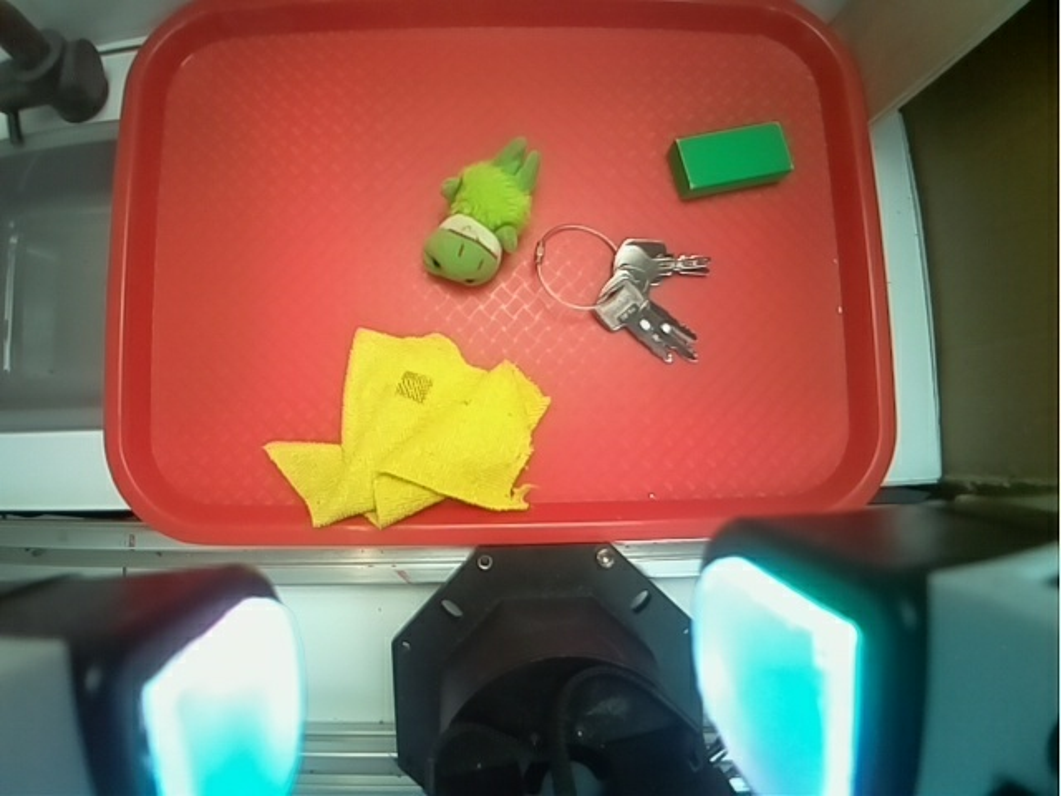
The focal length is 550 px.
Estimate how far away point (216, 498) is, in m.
0.284
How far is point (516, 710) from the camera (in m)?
0.196
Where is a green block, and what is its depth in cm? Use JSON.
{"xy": [728, 158], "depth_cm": 28.5}
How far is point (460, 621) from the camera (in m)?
0.263
